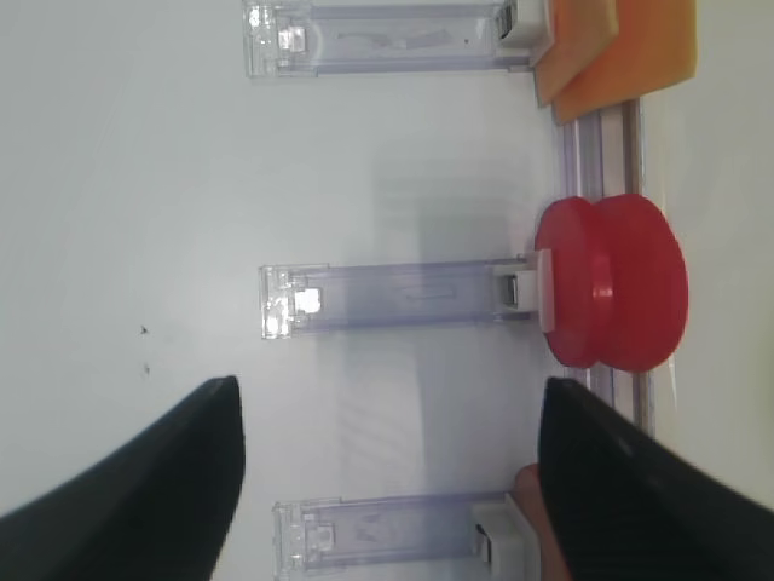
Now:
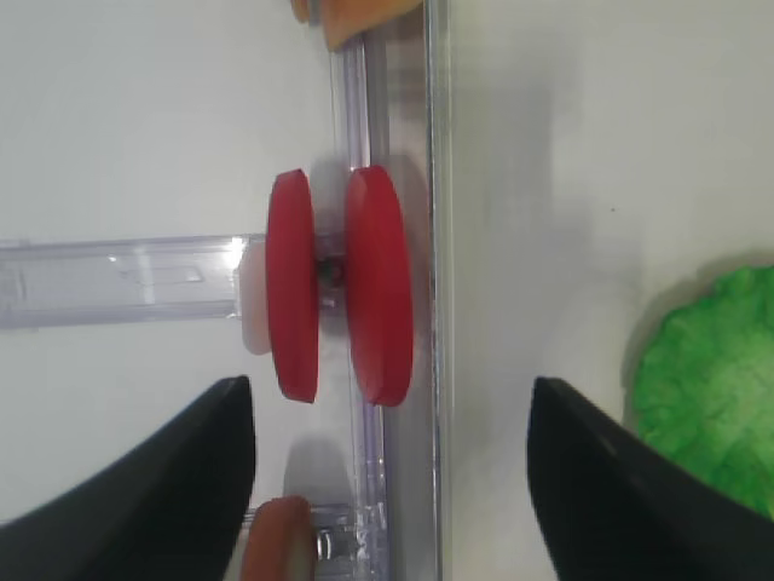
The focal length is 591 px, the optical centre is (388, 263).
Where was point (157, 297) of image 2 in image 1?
[423, 308]
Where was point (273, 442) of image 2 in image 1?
[507, 428]
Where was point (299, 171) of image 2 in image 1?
[573, 198]
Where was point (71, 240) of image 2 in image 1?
[361, 264]
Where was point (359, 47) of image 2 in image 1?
[574, 122]
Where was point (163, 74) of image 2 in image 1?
[435, 143]
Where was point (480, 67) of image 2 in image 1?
[660, 134]
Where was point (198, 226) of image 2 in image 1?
[455, 253]
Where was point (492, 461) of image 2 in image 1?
[682, 444]
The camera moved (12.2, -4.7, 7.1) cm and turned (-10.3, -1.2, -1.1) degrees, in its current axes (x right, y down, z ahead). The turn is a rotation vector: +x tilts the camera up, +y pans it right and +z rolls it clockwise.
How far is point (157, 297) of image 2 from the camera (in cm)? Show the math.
Match in image 1: (423, 308)
Lens distortion: small
Corrected for the turn = (423, 308) rotated by (10.3, 1.2, 1.1) degrees = (436, 202)
Parallax in x = 436 - 157 = 279 px
Pixels from centre = 436 - 388 = 48 px
Depth = (focal length * move right - pixels from centre * move ahead) / parallax = (591 * 12.2 - 48 * 7.1) / 279 = (7210.2 - 340.8) / 279 = 6869.4 / 279 = 24.6 cm
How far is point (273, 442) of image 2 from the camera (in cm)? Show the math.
Match in image 1: (507, 428)
Lens distortion: small
Corrected for the turn = (507, 428) rotated by (10.3, 1.2, 1.1) degrees = (514, 321)
Parallax in x = 514 - 273 = 241 px
Pixels from centre = 514 - 388 = 126 px
Depth = (focal length * move right - pixels from centre * move ahead) / parallax = (591 * 12.2 - 126 * 7.1) / 241 = (7210.2 - 894.6) / 241 = 6315.6 / 241 = 26.2 cm
